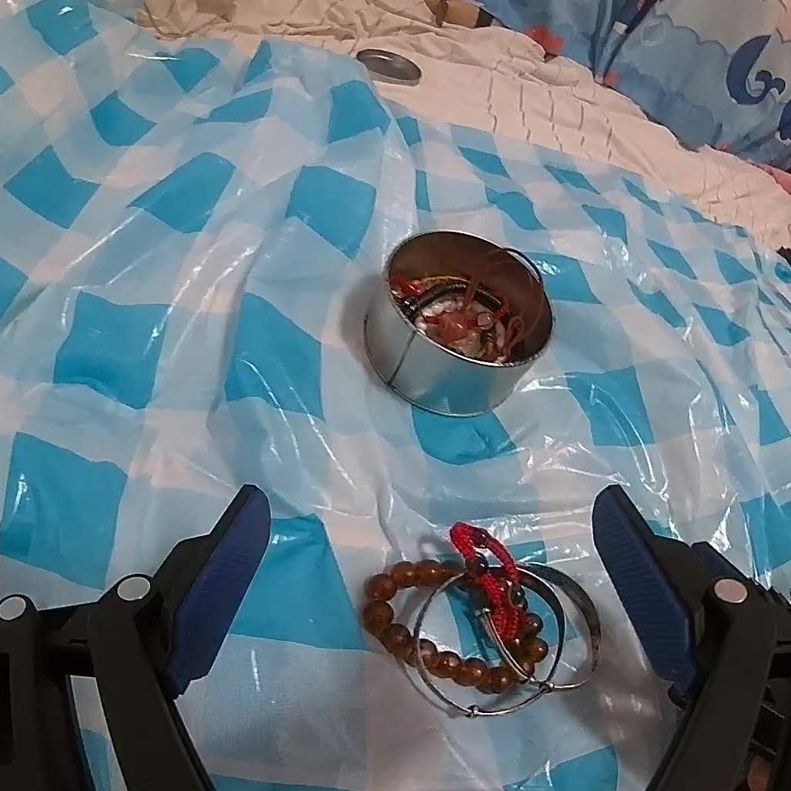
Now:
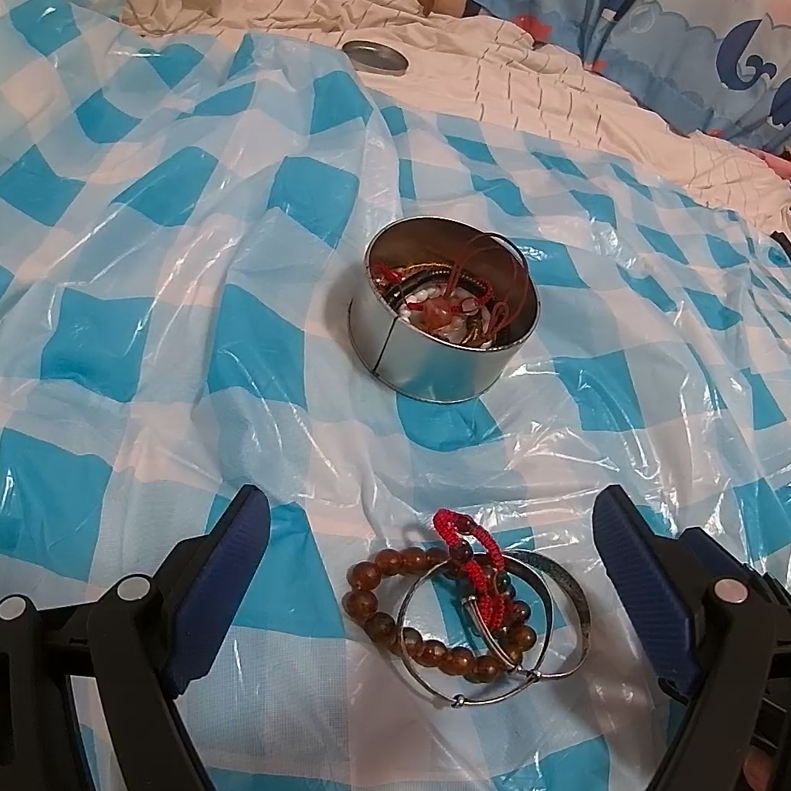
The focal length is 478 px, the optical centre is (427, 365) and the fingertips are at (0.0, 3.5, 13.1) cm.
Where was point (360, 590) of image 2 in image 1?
[376, 601]
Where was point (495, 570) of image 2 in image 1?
[510, 583]
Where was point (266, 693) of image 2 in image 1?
[284, 702]
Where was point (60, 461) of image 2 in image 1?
[75, 467]
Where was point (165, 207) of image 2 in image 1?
[182, 212]
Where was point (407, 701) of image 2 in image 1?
[423, 711]
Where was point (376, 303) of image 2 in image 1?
[395, 315]
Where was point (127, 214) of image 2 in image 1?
[144, 218]
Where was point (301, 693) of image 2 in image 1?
[319, 703]
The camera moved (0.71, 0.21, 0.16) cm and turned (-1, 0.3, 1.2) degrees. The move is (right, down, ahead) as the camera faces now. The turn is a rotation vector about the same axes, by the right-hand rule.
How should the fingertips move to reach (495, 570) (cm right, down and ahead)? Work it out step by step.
Same point in image 1: (510, 583)
Lens distortion: too large to triangulate
Depth by eye ≈ 18.2 cm
Right of the camera ≈ 2.8 cm
Down from the camera ≈ 8.4 cm
From the fingertips = (right, down, depth) − fingertips = (2.8, 8.4, 18.2) − (0.0, 3.5, 13.1) = (2.8, 4.9, 5.1) cm
Between the fingers? no
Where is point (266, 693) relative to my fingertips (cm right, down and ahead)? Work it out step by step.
Same point in image 1: (284, 702)
Lens distortion: too large to triangulate
Depth by eye ≈ 12.4 cm
Right of the camera ≈ -5.3 cm
Down from the camera ≈ 10.8 cm
From the fingertips = (right, down, depth) − fingertips = (-5.3, 10.8, 12.4) − (0.0, 3.5, 13.1) = (-5.3, 7.3, -0.7) cm
Between the fingers? no
